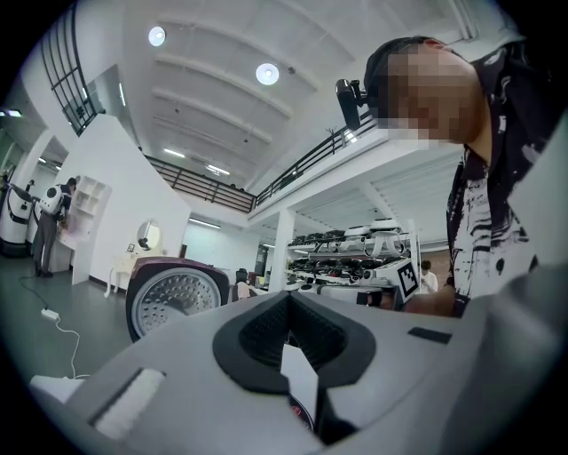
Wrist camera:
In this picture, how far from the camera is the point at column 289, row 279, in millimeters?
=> 2402 mm
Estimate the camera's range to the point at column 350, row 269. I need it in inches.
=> 57.8 in
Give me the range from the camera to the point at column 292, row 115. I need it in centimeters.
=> 421.0 cm
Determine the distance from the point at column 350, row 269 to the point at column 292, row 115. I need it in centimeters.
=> 547.9 cm
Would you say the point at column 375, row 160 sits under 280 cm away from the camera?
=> yes
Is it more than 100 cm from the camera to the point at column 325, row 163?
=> yes
